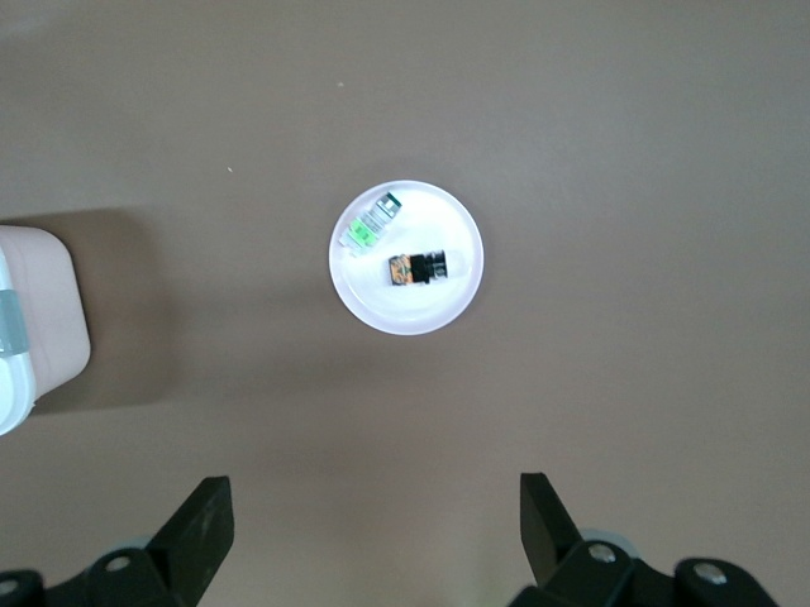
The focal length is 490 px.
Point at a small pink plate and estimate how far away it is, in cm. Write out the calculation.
Location: (405, 323)
Endpoints: (351, 202), (461, 312)
Span in the image = √((461 − 351)² + (312 − 202)²) = 156 px
Real span ≈ 18.7 cm
Distance = focal length × real span / span in the image = 490 × 18.7 / 156 = 58.7 cm
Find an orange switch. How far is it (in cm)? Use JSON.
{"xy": [418, 269], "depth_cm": 59.6}
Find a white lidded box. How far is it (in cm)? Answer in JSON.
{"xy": [31, 323], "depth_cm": 51.3}
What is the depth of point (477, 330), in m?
0.617
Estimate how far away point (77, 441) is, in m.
0.662
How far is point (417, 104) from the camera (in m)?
0.575
